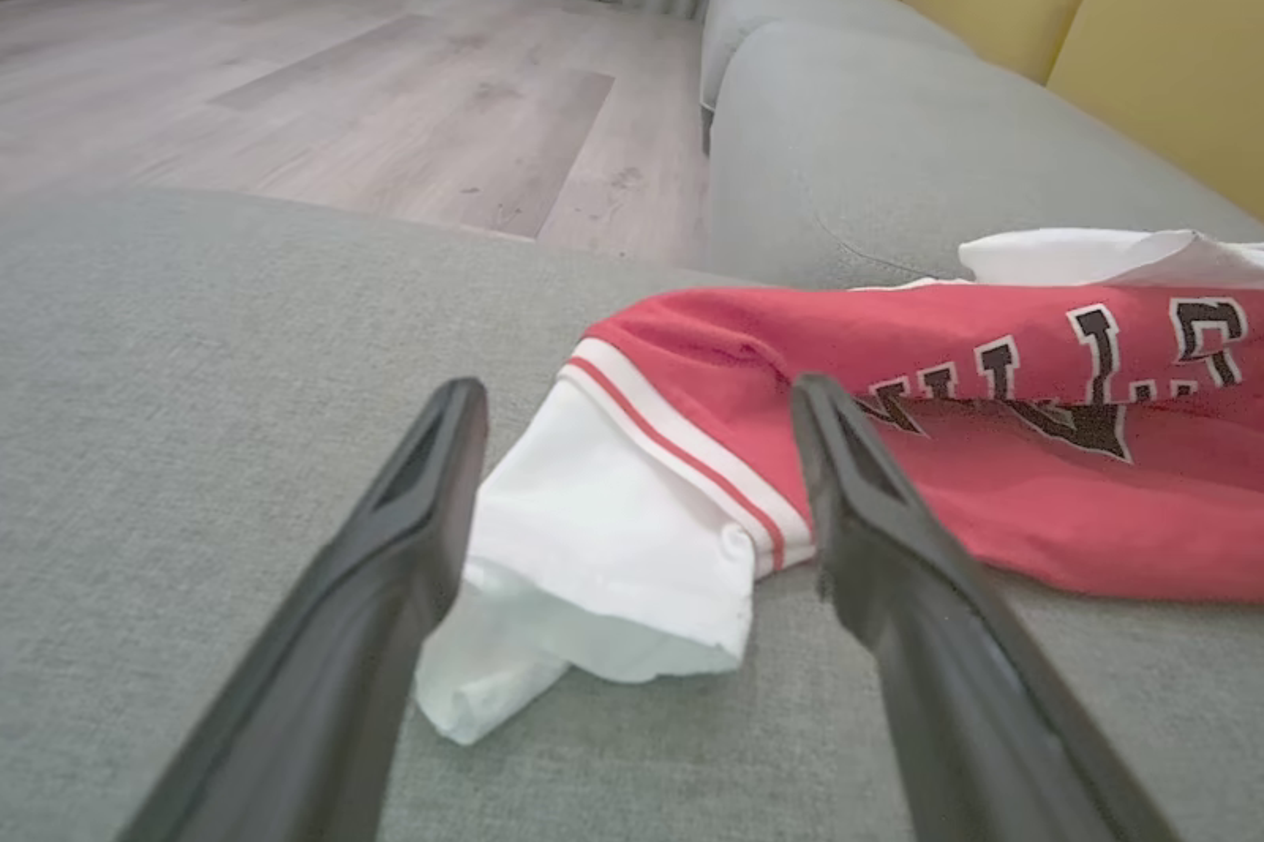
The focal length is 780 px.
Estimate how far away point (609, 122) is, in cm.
186.3
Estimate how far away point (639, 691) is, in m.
0.178
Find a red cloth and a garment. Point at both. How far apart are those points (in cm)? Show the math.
Red cloth: pixel (1242, 492), depth ≈ 25.3 cm
Garment: pixel (1122, 433), depth ≈ 27.2 cm
Gap in the image plane ≈ 3.5 cm
Depth gap = 27.2 - 25.3 = 1.9 cm
Distance = √(gap in the image plane² + depth gap²) = √(3.5² + 1.9²) = 4.0 cm
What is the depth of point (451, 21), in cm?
248.2
